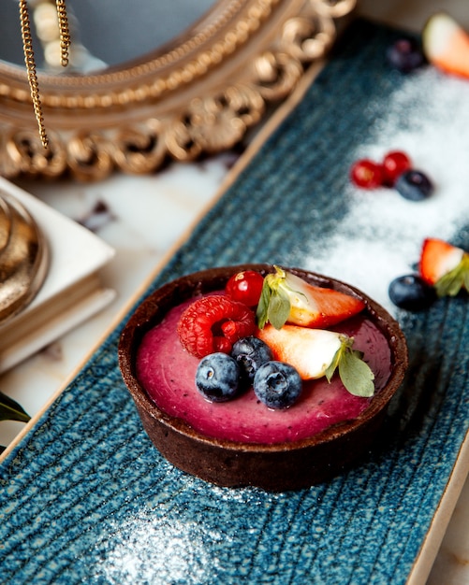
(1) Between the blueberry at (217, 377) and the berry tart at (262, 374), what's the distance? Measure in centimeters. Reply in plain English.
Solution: roughly 1.3 cm
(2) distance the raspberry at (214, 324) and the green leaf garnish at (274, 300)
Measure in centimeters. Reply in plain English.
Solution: Best guess: 1.9 cm.
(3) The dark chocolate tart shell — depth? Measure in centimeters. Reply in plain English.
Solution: 36.6 cm from the camera.
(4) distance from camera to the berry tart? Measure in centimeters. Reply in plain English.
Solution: 36.7 cm.
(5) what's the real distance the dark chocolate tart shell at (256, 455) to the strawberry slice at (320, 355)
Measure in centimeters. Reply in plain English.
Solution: Looks like 3.5 cm.
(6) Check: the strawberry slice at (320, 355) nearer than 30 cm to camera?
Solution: no
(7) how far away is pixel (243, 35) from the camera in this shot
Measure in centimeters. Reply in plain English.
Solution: 50.2 cm or so.
